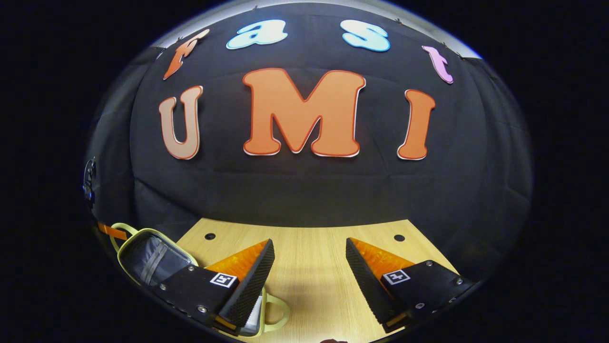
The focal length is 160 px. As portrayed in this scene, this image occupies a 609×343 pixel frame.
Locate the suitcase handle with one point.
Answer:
[279, 309]

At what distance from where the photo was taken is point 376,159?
49.0 centimetres

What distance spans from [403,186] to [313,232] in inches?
17.79

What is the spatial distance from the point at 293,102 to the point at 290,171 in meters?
0.251

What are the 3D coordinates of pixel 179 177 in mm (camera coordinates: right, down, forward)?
(-550, 8, 505)

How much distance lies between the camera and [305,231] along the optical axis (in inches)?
25.43

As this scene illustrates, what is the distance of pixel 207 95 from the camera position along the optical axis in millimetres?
359

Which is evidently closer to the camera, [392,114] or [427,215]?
[392,114]

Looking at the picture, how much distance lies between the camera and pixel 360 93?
0.380m

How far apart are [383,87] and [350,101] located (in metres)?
0.143

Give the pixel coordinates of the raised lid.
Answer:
[150, 259]

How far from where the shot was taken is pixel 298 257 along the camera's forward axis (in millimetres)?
493

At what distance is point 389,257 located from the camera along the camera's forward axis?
9.2 centimetres

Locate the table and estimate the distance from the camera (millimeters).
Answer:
(309, 286), 362 millimeters

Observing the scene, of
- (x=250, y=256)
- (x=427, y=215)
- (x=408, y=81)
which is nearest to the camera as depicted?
(x=250, y=256)

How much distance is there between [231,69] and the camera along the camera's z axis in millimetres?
325

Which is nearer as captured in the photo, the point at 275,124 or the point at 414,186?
the point at 275,124

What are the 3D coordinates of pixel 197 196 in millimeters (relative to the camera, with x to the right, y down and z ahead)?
(-479, 105, 556)

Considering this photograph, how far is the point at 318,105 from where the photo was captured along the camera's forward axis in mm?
399

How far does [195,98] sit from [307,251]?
0.751 m
